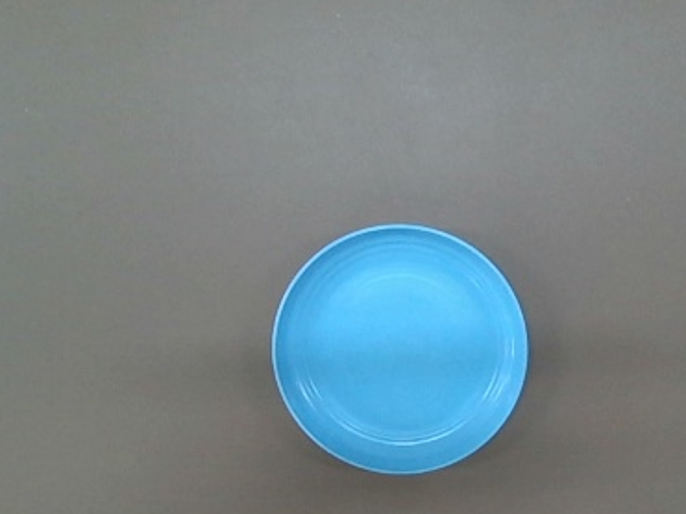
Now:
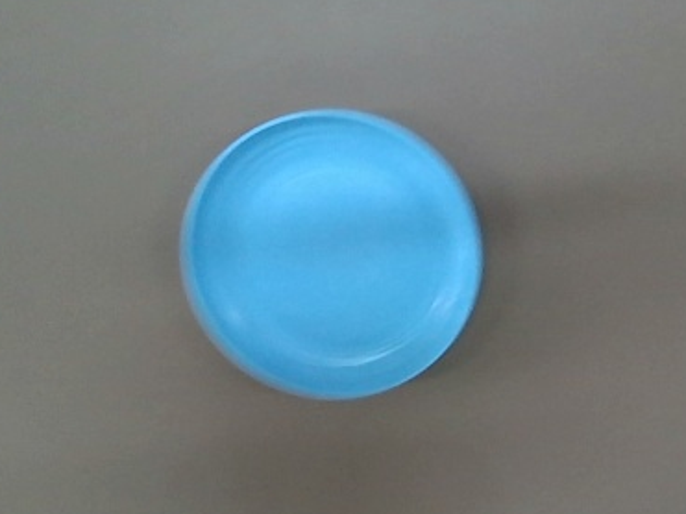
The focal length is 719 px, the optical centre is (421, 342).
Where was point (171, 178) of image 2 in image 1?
[270, 268]
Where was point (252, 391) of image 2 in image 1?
[312, 460]
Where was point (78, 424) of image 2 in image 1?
[151, 476]
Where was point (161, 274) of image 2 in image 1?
[248, 349]
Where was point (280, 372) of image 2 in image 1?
[341, 445]
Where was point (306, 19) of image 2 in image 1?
[401, 151]
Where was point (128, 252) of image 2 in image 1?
[223, 327]
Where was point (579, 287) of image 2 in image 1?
[610, 394]
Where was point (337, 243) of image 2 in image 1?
[404, 336]
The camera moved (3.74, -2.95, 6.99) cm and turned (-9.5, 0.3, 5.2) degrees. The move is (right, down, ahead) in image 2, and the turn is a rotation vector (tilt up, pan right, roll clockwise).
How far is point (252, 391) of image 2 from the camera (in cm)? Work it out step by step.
In image 1: (312, 460)
Lens distortion: small
Without the rotation = (312, 460) rotated by (9.5, -0.3, -5.2) degrees = (315, 349)
Disparity in x = 315 − 252 = 63 px
Pixels from centre = 315 − 421 = -106 px
Depth = (focal length × move right − pixels from centre × move ahead) / disparity = (719 × 3.74 − (-106) × 6.99) / 63 = (2689.06 − (-740.94)) / 63 = 3430 / 63 = 54.4 cm
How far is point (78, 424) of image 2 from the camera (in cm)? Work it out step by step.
In image 1: (151, 476)
Lens distortion: small
Without the rotation = (151, 476) rotated by (9.5, -0.3, -5.2) degrees = (160, 379)
Disparity in x = 160 − 78 = 82 px
Pixels from centre = 160 − 421 = -261 px
Depth = (focal length × move right − pixels from centre × move ahead) / disparity = (719 × 3.74 − (-261) × 6.99) / 82 = (2689.06 − (-1824.39)) / 82 = 4513.45 / 82 = 55.0 cm
